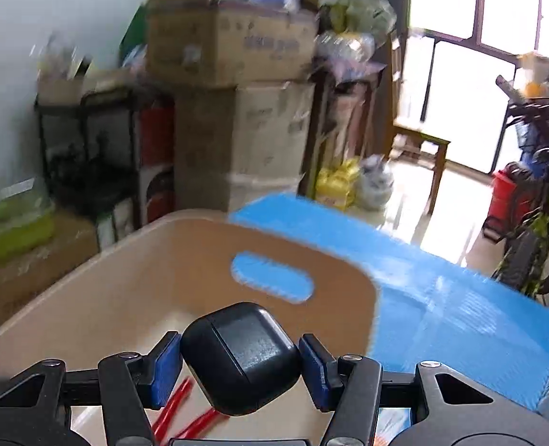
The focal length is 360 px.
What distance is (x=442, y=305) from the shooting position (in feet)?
1.431

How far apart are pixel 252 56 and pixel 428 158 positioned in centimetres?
177.2

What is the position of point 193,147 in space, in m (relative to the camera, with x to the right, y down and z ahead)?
(-0.236, -0.227, 1.025)

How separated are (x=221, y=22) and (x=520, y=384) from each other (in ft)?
2.887

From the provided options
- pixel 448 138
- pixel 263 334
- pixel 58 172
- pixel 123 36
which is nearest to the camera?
pixel 263 334

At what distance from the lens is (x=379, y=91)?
1808 mm

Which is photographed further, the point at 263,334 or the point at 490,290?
the point at 490,290

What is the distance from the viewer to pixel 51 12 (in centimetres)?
88.3

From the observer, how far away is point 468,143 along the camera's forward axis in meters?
2.680

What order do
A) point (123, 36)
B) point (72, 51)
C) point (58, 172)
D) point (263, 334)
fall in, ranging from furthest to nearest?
point (123, 36) > point (58, 172) > point (72, 51) > point (263, 334)

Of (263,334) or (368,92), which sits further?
(368,92)

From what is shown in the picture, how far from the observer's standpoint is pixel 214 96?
0.912 meters

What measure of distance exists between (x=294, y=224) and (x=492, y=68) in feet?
9.156

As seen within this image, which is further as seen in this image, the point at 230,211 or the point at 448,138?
the point at 448,138

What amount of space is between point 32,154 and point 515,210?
201.5 cm

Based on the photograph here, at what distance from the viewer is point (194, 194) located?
3.601 ft

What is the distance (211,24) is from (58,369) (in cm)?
84.0

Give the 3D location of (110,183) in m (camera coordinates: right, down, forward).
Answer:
(-0.492, -0.129, 1.004)

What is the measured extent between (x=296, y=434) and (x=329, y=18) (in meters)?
1.858

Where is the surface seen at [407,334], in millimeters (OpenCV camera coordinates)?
(157, 125, 382)

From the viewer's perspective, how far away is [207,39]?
30.03 inches

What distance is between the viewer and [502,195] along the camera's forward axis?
1734 millimetres

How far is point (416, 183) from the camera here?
7.027 feet
